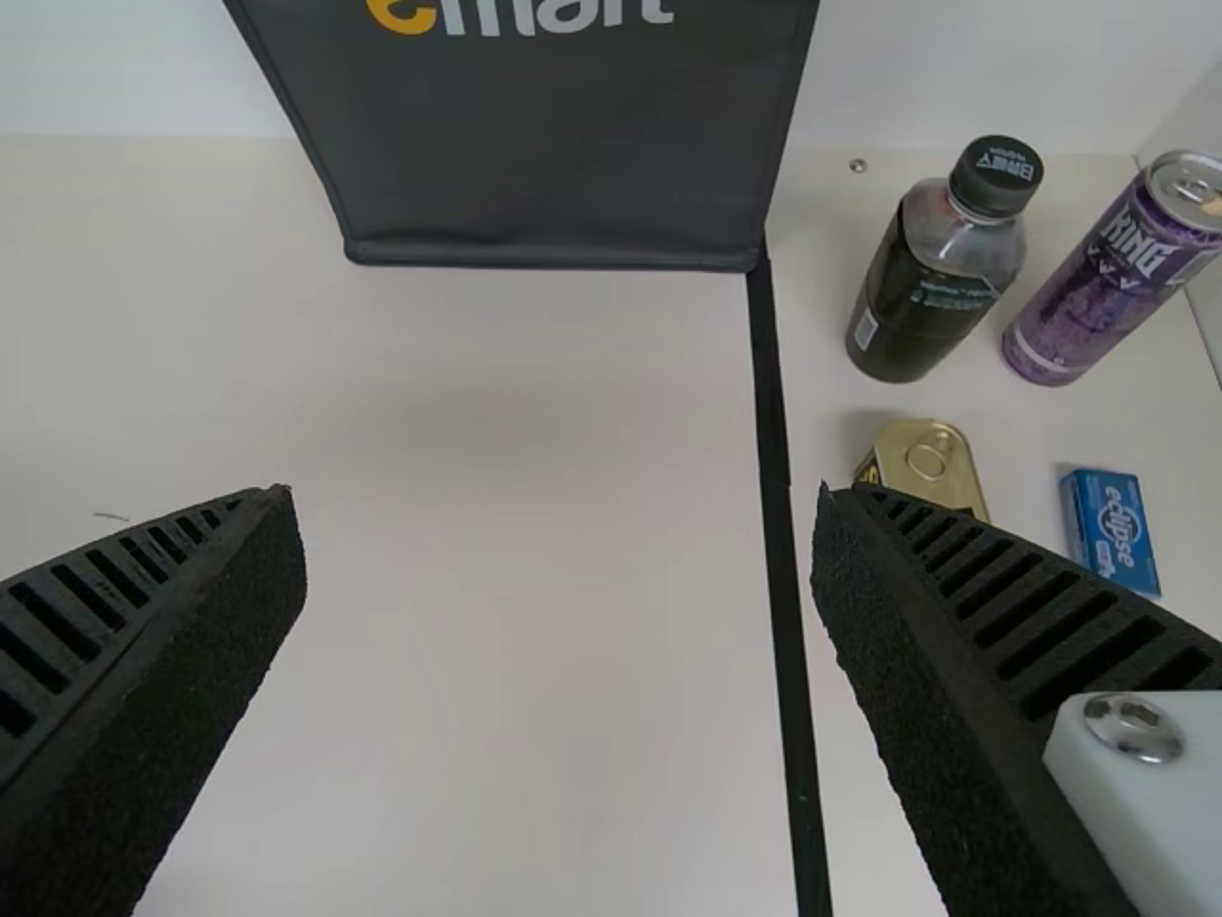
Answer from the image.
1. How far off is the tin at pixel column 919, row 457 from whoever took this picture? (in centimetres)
43.2 cm
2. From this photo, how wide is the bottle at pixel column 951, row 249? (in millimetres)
71 mm
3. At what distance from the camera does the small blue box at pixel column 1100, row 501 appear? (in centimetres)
45.1 cm
